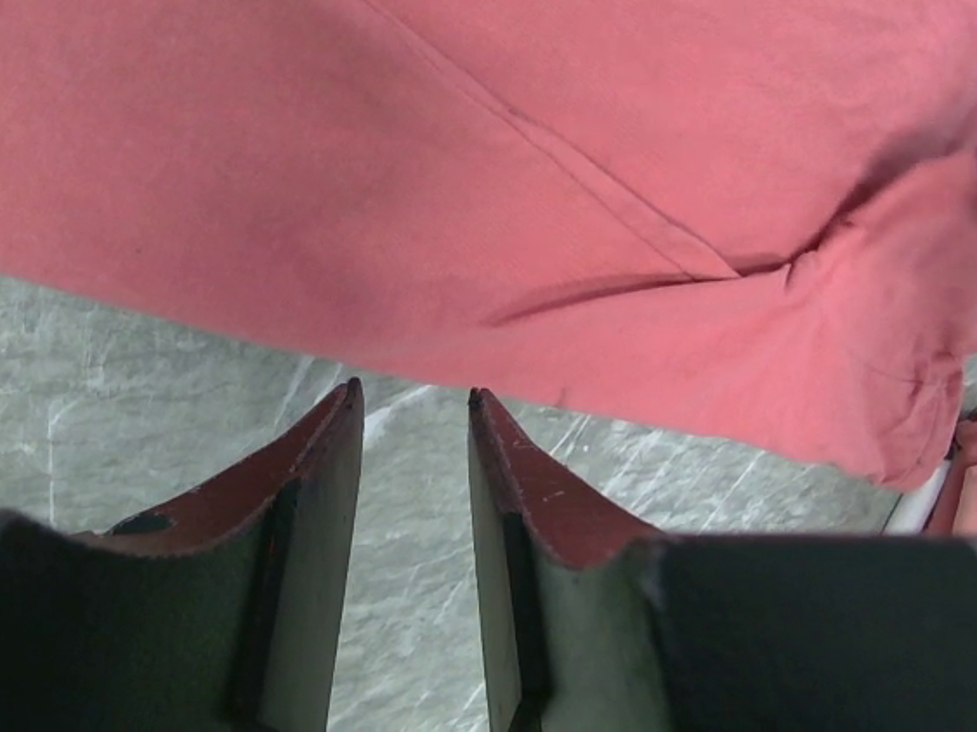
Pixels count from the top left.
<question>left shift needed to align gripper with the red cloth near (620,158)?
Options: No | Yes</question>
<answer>No</answer>
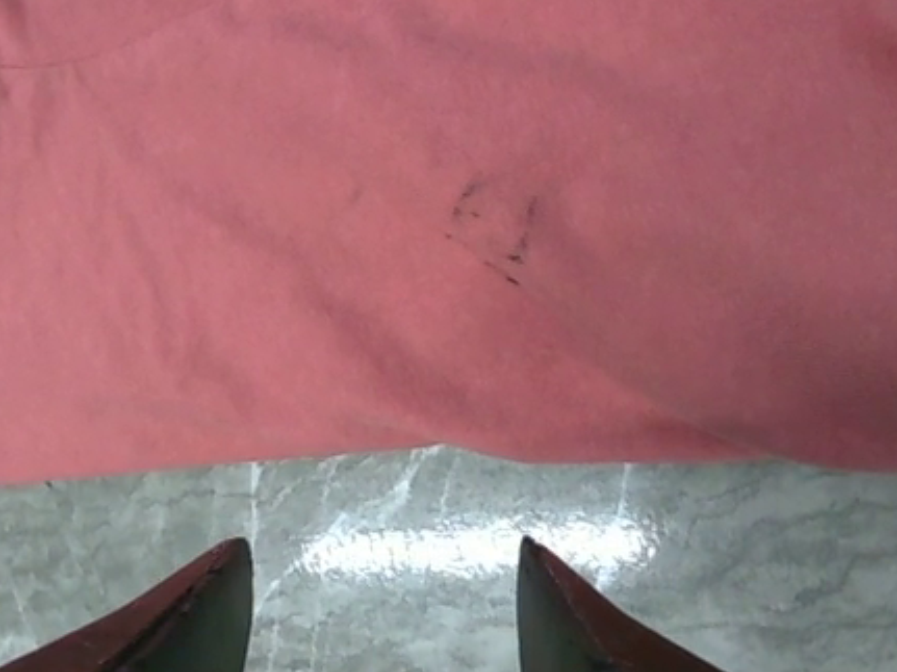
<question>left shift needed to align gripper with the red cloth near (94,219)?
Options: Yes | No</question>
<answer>Yes</answer>
